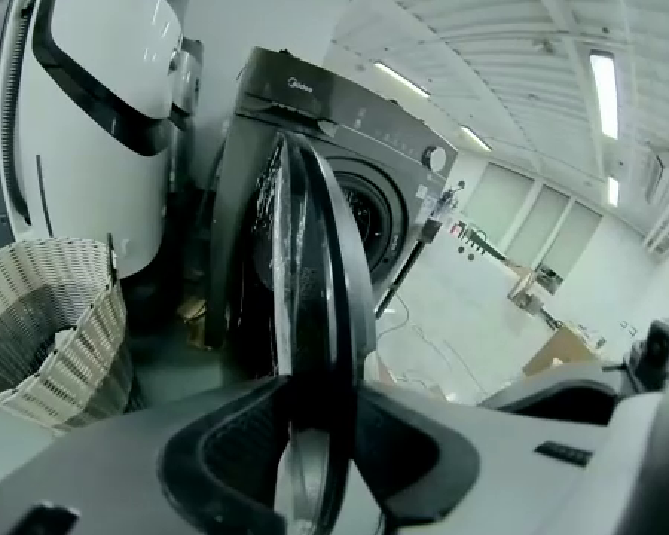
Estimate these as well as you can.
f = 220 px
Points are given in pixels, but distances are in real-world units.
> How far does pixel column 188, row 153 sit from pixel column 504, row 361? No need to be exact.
336 cm
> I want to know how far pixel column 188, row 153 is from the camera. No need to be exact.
117 cm
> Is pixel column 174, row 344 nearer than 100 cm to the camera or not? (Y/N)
Y
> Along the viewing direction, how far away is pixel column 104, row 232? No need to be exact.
38 cm
